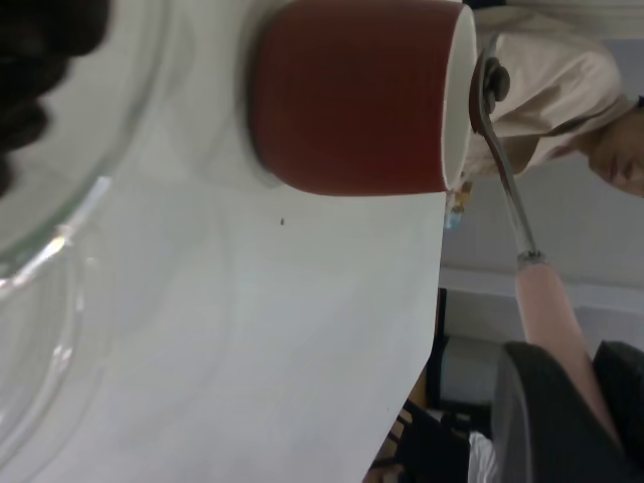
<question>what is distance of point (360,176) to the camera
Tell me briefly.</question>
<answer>The depth of point (360,176) is 10.4 inches.</answer>
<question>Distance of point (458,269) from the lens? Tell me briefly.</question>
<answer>Looking through the camera, point (458,269) is about 67.4 inches away.</answer>
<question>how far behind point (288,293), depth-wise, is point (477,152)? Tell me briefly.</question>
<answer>Taking point (288,293) as the reference, point (477,152) is farther away by 31.4 inches.</answer>
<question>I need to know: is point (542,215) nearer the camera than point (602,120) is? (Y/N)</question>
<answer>N</answer>
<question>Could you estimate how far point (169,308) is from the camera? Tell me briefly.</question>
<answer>The estimated depth of point (169,308) from the camera is 9.4 inches.</answer>
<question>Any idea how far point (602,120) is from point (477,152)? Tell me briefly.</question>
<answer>Going straight from point (602,120) to point (477,152) covers 8.5 inches.</answer>
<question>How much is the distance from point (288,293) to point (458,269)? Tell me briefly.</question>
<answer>distance from point (288,293) to point (458,269) is roughly 55.8 inches</answer>
